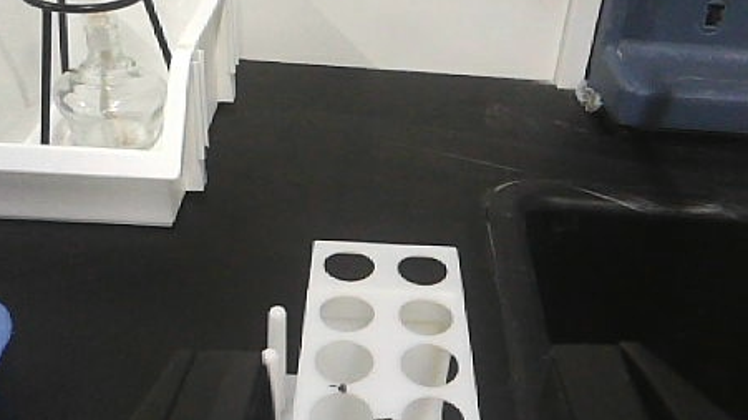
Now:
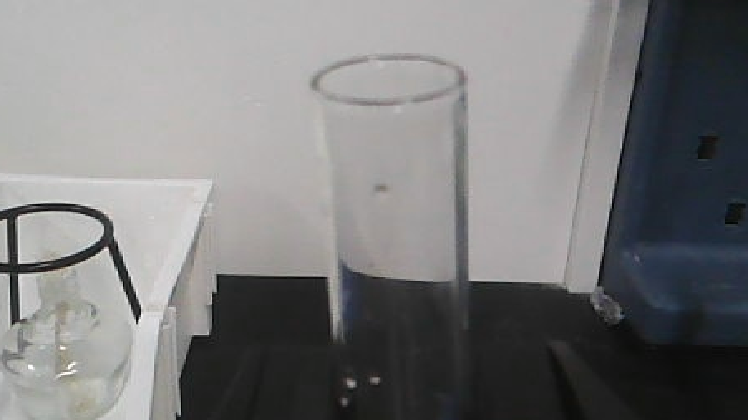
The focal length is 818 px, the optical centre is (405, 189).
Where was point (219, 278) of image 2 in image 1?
[242, 61]
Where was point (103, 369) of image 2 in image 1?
[142, 111]
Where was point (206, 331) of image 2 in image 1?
[230, 97]
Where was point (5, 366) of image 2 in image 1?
[61, 102]
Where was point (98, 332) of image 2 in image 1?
[137, 81]
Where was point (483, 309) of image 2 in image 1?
[476, 97]
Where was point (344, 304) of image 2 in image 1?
moved
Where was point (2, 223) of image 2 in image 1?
out of view
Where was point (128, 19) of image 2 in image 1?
out of view
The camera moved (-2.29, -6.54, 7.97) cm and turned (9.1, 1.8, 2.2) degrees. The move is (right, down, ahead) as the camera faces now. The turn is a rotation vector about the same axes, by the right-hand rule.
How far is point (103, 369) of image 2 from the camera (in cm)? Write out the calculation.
Same point in image 1: (142, 111)
Lens distortion: small
With the camera's turn undone = (142, 111) rotated by (-9.1, -1.8, -2.2) degrees = (113, 252)
Disparity in y = 252 - 369 = -117 px
Pixels from centre = 252 - 189 = 63 px
Depth = (focal length × move down - pixels from centre × move ahead) / disparity = (818 × (-6.54) - 63 × 7.97) / (-117) = (-5349.72 - 502.11) / (-117) = -5851.83 / (-117) = 50.0 cm
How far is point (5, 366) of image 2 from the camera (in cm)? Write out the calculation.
Same point in image 1: (61, 102)
Lens distortion: small
With the camera's turn undone = (61, 102) rotated by (-9.1, -1.8, -2.2) degrees = (31, 246)
Disparity in y = 246 - 366 = -120 px
Pixels from centre = 246 - 189 = 57 px
Depth = (focal length × move down - pixels from centre × move ahead) / disparity = (818 × (-6.54) - 57 × 7.97) / (-120) = (-5349.72 - 454.29) / (-120) = -5804.01 / (-120) = 48.4 cm
